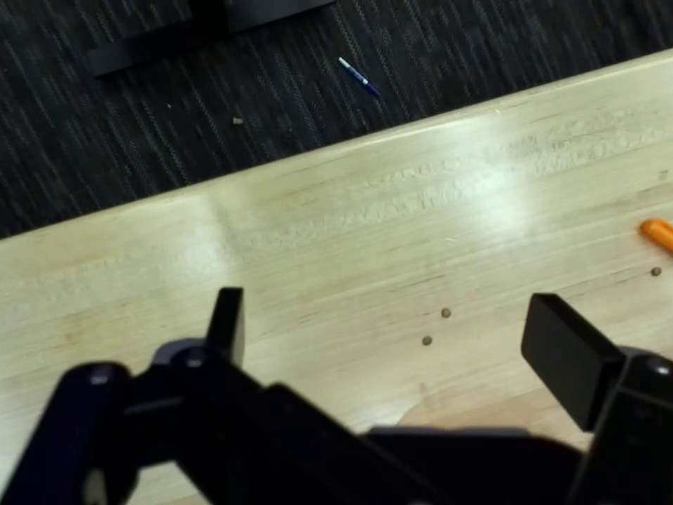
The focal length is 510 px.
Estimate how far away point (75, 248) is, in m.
0.30
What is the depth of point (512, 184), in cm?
31.5
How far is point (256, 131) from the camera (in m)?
1.26
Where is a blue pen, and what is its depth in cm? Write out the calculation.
Position in the image: (356, 74)
Opposite edges: (339, 58), (380, 97)
Size in the image = √((380 - 339)² + (97 - 58)²) = 57 px
Actual size ≈ 13.8 cm
Depth = focal length · actual size / size in the image = 510 · 13.8 / 57 = 123.5 cm
